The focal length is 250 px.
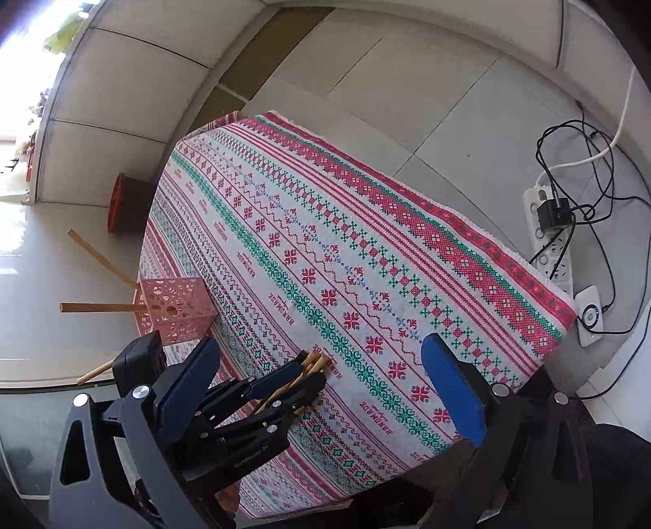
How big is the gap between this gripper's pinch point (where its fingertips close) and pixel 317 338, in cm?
10.3

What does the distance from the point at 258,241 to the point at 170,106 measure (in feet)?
3.391

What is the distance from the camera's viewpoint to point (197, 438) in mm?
126

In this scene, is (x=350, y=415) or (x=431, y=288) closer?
(x=431, y=288)

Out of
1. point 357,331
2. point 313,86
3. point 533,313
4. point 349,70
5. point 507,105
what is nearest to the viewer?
point 533,313

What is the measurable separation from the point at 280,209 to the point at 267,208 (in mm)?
20

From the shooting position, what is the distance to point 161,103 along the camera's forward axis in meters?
0.730

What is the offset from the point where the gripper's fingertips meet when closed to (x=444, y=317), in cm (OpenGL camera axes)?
(8.7, 0.2, -3.5)

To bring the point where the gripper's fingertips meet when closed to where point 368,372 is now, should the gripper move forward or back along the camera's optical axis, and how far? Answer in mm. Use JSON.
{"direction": "forward", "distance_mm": 69}

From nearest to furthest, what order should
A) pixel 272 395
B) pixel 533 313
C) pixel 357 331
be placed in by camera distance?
pixel 533 313 → pixel 357 331 → pixel 272 395

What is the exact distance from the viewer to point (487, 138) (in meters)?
0.338

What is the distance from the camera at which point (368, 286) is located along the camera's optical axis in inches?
7.85

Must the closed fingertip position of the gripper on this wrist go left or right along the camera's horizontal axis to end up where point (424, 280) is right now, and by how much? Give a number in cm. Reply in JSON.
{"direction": "right", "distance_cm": 7.4}

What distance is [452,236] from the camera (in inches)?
6.77

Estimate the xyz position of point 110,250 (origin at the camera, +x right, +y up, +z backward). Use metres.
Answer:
(-0.881, 0.077, -0.773)

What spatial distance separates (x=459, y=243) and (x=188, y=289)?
12.67 inches

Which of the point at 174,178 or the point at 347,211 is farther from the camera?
the point at 174,178

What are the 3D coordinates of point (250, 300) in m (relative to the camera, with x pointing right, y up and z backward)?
(-0.082, -0.035, -0.279)

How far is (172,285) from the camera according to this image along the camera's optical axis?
0.960 feet

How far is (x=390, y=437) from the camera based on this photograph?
183 millimetres

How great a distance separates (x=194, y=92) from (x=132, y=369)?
1182mm

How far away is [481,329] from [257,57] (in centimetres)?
109.9

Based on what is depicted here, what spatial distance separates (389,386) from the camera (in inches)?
7.34

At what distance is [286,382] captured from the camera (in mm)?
218

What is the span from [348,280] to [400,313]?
2.03 inches

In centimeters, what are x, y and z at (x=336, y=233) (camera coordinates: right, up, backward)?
(1.3, 3.1, -21.5)

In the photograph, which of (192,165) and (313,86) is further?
(313,86)
